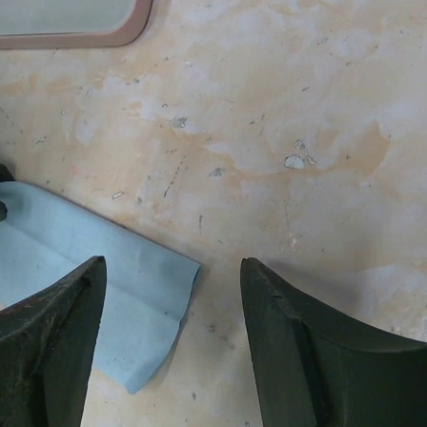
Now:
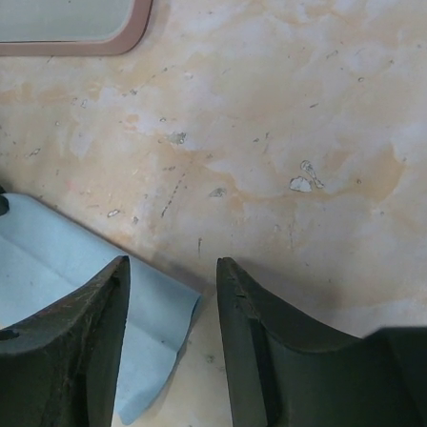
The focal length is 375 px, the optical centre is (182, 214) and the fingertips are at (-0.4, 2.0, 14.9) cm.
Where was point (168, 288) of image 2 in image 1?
[169, 262]
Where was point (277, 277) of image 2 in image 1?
[274, 248]
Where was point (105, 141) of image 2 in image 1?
[109, 127]
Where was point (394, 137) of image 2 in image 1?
[379, 116]
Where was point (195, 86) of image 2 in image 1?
[195, 73]
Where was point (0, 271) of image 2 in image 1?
[6, 256]
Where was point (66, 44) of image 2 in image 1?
[70, 35]
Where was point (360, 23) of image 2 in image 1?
[348, 12]
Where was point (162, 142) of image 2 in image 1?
[164, 127]
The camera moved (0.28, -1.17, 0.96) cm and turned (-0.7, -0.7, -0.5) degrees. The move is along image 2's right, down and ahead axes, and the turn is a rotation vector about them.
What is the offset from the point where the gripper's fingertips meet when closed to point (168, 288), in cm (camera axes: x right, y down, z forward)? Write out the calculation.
Same point in image 1: (169, 262)
Lens distortion: small
Without the rotation = (169, 262) rotated by (0.7, 0.7, 0.5) degrees = (173, 257)
Shift in y = 257 − 288 = -31 px
Pixels from centre = 257 − 214 = 43 px
Depth = (focal length × move down − pixels from centre × move ahead) ÷ shift = (375 × (-1.17) − 43 × 0.96) ÷ (-31) = (-438.75 − 41.28) ÷ (-31) = -480.03 ÷ (-31) = 15.5 cm
Right of the camera = (x − centre x) × depth ÷ focal length = (168 − 182) × 15.5 ÷ 375 = -0.6 cm
Down from the camera = (y − centre y) × depth ÷ focal length = (288 − 214) × 15.5 ÷ 375 = 3.1 cm
From the fingertips = (right, down, depth) − fingertips = (-0.6, 3.1, 15.5) − (-0.4, 2.0, 14.9) = (-0.2, 1.1, 0.6) cm
If I closed now, would that point be between the fingertips? maybe
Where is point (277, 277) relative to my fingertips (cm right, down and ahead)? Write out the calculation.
Same point in image 1: (274, 248)
Lens distortion: small
Without the rotation = (274, 248) rotated by (0.7, 0.7, 0.5) degrees = (278, 244)
Shift in y = 244 − 277 = -33 px
Pixels from centre = 244 − 214 = 30 px
Depth = (focal length × move down − pixels from centre × move ahead) ÷ shift = (375 × (-1.17) − 30 × 0.96) ÷ (-33) = (-438.75 − 28.8) ÷ (-33) = -467.55 ÷ (-33) = 14.2 cm
Right of the camera = (x − centre x) × depth ÷ focal length = (277 − 182) × 14.2 ÷ 375 = 3.6 cm
Down from the camera = (y − centre y) × depth ÷ focal length = (277 − 214) × 14.2 ÷ 375 = 2.4 cm
From the fingertips = (right, down, depth) − fingertips = (3.6, 2.4, 14.2) − (-0.4, 2.0, 14.9) = (4.0, 0.4, -0.7) cm
If I closed now, would that point be between the fingertips? maybe
